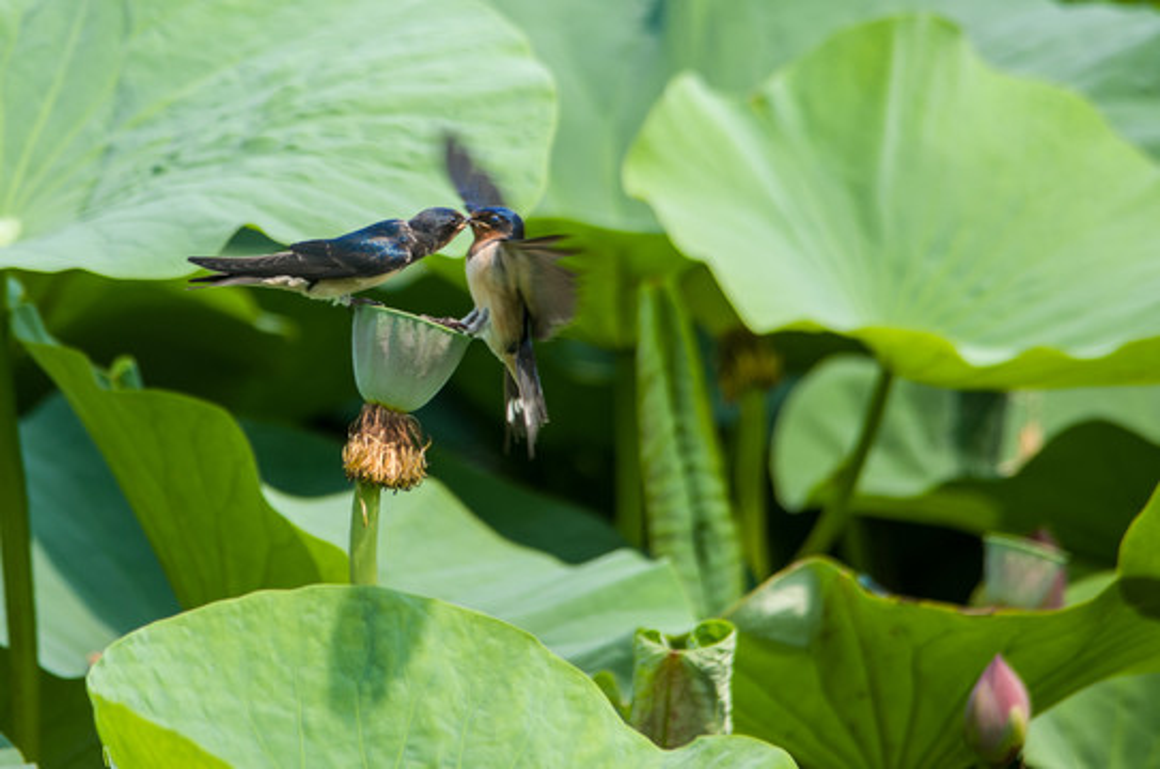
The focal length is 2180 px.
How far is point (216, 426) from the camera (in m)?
1.397
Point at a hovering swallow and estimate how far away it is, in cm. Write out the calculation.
Position in the image: (511, 291)
Opposite edges: (451, 137), (533, 453)
Span in pixels = √((533 − 451)² + (453 − 137)²) = 326 px
Actual span ≈ 16.4 cm
Distance from the camera = focal length × actual span / span in pixels = 2180 × 16.4 / 326 = 109.7 cm
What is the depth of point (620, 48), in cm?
211.6
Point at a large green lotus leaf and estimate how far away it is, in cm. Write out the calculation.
Position in the image: (511, 573)
Opposite edges: (268, 492), (686, 629)
Span in pixels = √((686 − 268)² + (629 − 492)²) = 440 px
Actual span ≈ 30.6 cm
Distance from the camera = focal length × actual span / span in pixels = 2180 × 30.6 / 440 = 151.6 cm
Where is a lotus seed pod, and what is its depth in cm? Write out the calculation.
Position in the image: (1022, 573)
Opposite edges: (983, 560), (1064, 586)
Span in pixels = √((1064 − 983)² + (586 − 560)²) = 85 px
Actual span ≈ 5.8 cm
Distance from the camera = focal length × actual span / span in pixels = 2180 × 5.8 / 85 = 148.8 cm
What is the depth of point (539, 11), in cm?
209.2
